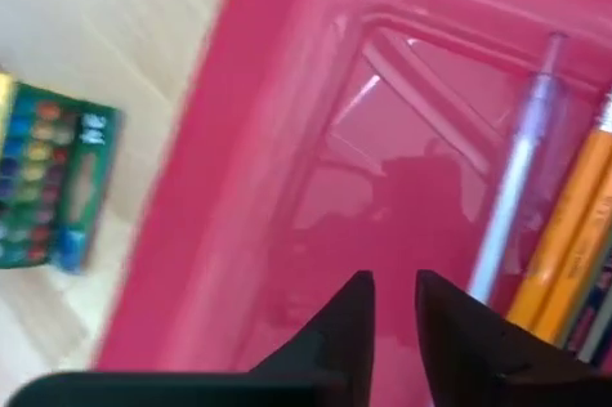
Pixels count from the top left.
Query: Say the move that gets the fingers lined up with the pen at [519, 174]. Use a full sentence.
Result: The alignment correction needed for the pen at [519, 174] in the tool frame is 0.040 meters to the right and 0.023 meters up.
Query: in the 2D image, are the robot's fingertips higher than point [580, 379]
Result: Yes.
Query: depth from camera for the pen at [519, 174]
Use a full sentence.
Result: Looking through the camera, the pen at [519, 174] is about 0.126 meters away.
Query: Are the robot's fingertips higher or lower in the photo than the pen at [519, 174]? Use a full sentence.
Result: In the photo, the robot's fingertips appear lower than the pen at [519, 174].
